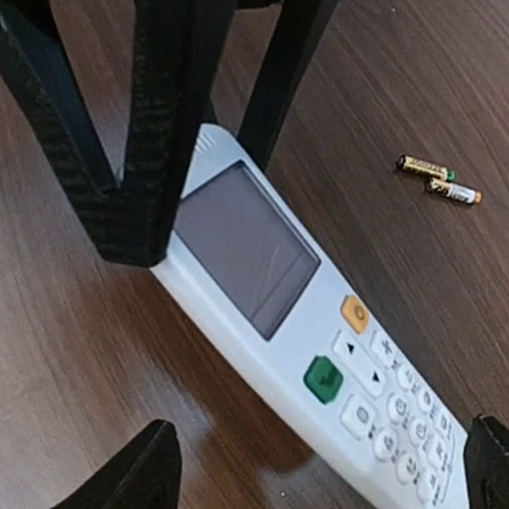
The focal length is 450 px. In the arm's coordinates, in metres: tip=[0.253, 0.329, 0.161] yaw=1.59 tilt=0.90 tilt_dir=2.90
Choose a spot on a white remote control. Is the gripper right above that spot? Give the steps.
White remote control: pixel (243, 269)
Spot straight below the gripper: (322, 447)
Gap right in the picture ≈ -0.019 m
Gap up in the picture ≈ 0.040 m
Picture right, in the arm's axes = (cos(yaw), sin(yaw)) = (cos(1.59), sin(1.59)) = (-0.019, 1.000)
Picture up, in the arm's axes = (-sin(yaw), cos(yaw)) = (-1.000, -0.019)
Move = gap right * picture right + gap up * picture up = -0.019 * (-0.019, 1.000) + 0.040 * (-1.000, -0.019) = (-0.040, -0.020) m
Target = tip + move = (0.253, 0.329) + (-0.040, -0.020) = (0.213, 0.309) m
Distance to move = sqrt((-0.040)^2 + (-0.020)^2) = 0.045 m
Lined up (within 0.02 m)? 0.045 >= 0.02, so no
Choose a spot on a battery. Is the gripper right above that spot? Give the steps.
Battery: pixel (411, 165)
Spot straight below the gripper: (322, 447)
Gap right in the picture ≈ 0.114 m
Gap up in the picture ≈ 0.172 m
Picture right, in the arm's axes = (cos(yaw), sin(yaw)) = (cos(1.59), sin(1.59)) = (-0.019, 1.000)
Picture up, in the arm's axes = (-sin(yaw), cos(yaw)) = (-1.000, -0.019)
Move = gap right * picture right + gap up * picture up = 0.114 * (-0.019, 1.000) + 0.172 * (-1.000, -0.019) = (-0.174, 0.111) m
Target = tip + move = (0.253, 0.329) + (-0.174, 0.111) = (0.079, 0.440) m
Distance to move = sqrt((-0.174)^2 + 0.111^2) = 0.206 m
Lined up (within 0.02 m)? 0.206 >= 0.02, so no
